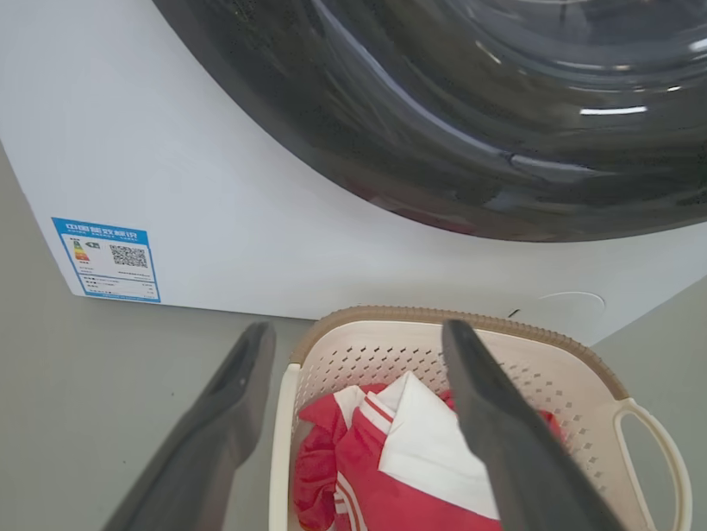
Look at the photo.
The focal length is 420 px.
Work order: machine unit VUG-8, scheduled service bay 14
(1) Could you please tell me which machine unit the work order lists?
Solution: VUG-8
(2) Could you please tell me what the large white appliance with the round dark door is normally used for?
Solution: Washing clothes
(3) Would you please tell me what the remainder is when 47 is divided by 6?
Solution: The remainder is 5.
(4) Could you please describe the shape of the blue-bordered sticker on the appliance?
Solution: The sticker is rectangular.
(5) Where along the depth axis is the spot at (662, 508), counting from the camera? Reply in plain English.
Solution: It's roughly 46.3 centimeters from the lens.
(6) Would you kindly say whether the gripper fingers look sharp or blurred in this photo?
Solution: The gripper fingers look blurred and out of focus.
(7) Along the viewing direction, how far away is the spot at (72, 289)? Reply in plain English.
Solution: Its depth is about 41.2 centimeters.
